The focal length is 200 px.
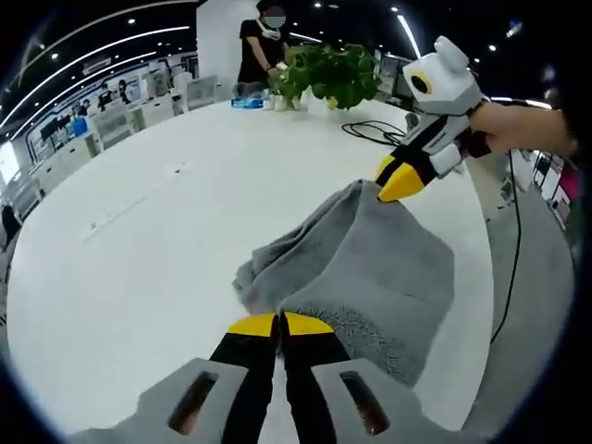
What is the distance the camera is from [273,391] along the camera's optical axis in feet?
0.366

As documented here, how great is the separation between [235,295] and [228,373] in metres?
0.128

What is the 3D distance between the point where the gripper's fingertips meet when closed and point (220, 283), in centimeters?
8.6

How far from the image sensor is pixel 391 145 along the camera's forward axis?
1.573 ft

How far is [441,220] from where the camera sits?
0.263 metres

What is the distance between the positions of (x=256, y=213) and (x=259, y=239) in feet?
0.145

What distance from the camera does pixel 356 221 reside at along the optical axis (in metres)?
0.167

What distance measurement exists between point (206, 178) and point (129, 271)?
0.199 meters

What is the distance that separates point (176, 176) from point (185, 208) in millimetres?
112

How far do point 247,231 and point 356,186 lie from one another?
0.443 feet

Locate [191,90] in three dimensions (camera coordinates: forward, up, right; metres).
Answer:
(1.903, 1.778, -1.268)

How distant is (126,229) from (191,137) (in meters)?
0.356

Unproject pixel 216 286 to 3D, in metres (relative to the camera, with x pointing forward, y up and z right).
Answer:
(0.178, -0.061, -0.070)

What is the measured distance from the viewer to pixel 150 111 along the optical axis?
162.3 centimetres

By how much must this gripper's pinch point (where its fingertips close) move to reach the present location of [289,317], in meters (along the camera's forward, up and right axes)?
(-0.021, -0.002, 0.004)

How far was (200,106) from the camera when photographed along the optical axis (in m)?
2.097

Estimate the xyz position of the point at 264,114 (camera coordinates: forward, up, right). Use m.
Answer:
(0.622, 0.397, -0.086)

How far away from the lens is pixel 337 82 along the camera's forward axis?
45.8cm

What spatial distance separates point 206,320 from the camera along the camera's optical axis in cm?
15.2

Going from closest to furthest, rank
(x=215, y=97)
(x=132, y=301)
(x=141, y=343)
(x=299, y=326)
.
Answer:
(x=299, y=326), (x=141, y=343), (x=132, y=301), (x=215, y=97)

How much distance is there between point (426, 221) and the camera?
25.8cm

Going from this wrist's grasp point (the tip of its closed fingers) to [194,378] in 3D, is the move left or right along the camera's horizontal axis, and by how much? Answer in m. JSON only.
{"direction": "left", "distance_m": 0.028}

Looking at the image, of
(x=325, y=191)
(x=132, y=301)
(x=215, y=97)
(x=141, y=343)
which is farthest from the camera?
(x=215, y=97)

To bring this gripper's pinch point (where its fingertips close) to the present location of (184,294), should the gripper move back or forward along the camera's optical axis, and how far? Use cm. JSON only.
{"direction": "forward", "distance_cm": 4.3}

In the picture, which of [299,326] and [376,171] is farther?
[376,171]

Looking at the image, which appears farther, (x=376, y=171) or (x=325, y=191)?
(x=376, y=171)
